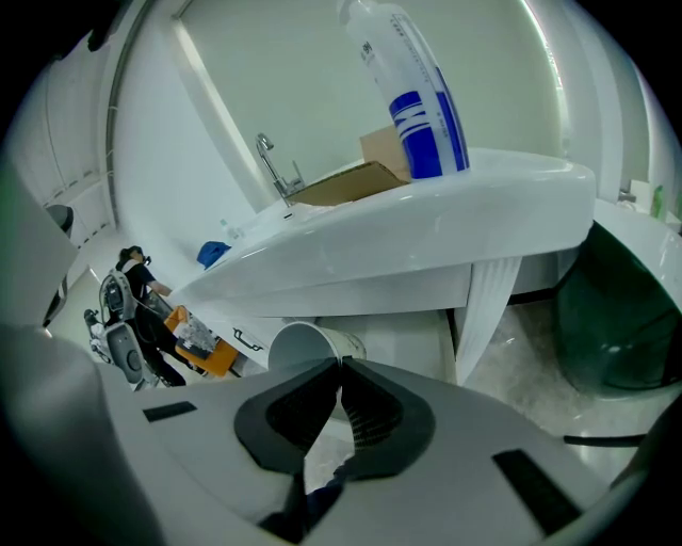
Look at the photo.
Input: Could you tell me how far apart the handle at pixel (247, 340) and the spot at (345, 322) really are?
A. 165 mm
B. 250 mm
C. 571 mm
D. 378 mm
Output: D
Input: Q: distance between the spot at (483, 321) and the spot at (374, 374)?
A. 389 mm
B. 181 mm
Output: B
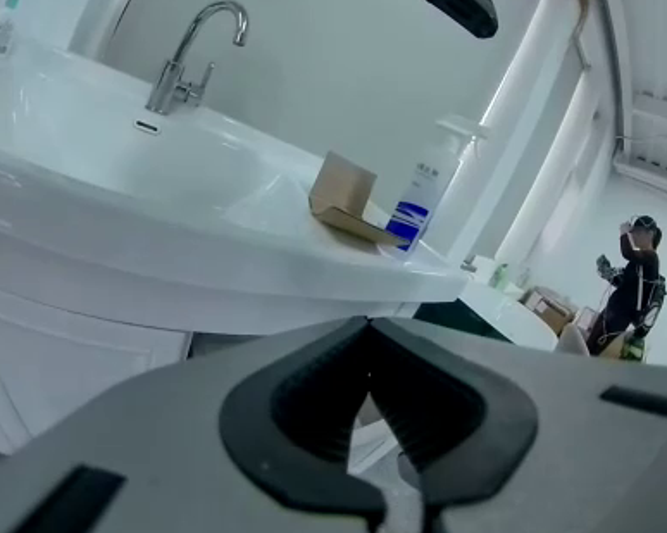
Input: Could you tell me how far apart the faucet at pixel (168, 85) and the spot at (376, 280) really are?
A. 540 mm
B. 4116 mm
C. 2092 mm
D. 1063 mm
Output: A
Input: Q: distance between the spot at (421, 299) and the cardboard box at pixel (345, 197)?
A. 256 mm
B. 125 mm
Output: A
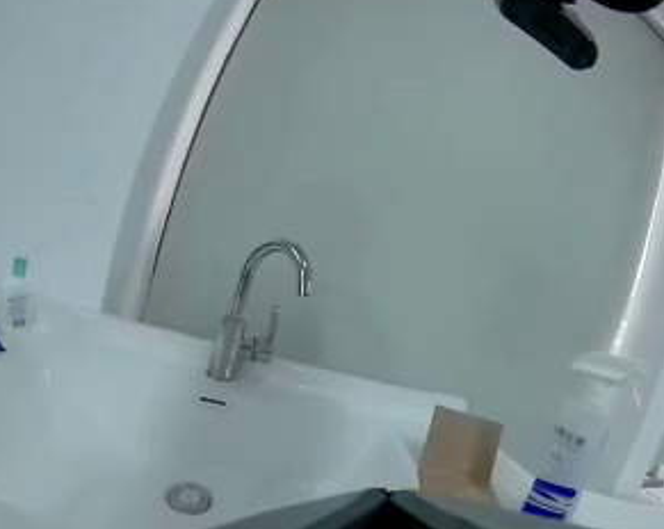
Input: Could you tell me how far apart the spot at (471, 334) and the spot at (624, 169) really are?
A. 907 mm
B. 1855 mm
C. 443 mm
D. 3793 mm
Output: A
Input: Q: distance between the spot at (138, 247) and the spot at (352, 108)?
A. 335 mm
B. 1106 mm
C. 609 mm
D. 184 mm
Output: C
